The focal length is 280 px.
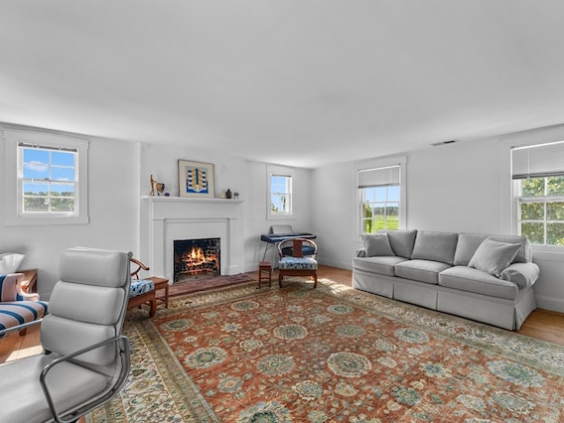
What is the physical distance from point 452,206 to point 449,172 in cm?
56

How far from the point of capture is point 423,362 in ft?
7.99

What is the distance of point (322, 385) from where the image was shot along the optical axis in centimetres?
212

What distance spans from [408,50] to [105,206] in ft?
14.7

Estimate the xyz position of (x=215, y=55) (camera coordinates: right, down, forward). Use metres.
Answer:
(-0.48, -1.14, 2.08)

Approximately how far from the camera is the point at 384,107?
3.08m

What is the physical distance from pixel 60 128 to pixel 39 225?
1362 mm

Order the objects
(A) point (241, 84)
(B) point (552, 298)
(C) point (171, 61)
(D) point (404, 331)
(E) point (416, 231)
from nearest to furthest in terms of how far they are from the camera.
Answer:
(C) point (171, 61) < (A) point (241, 84) < (D) point (404, 331) < (B) point (552, 298) < (E) point (416, 231)

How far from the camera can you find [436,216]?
191 inches

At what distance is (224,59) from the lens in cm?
213

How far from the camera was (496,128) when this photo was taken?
12.4 feet

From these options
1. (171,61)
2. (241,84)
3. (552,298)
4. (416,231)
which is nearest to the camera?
(171,61)

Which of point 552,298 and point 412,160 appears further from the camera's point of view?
point 412,160

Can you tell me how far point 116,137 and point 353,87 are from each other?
143 inches

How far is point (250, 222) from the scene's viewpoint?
6124 millimetres

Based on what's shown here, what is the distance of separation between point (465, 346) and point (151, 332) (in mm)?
3190

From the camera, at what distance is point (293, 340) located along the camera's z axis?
284 centimetres

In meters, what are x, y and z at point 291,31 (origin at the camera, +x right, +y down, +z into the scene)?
(0.06, -1.14, 1.79)

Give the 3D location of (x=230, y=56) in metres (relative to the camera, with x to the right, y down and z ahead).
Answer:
(-0.38, -1.14, 2.09)

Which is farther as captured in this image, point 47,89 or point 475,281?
point 475,281

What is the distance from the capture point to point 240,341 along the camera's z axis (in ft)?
9.30

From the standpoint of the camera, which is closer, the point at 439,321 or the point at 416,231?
the point at 439,321

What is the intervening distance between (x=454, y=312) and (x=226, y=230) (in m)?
4.04
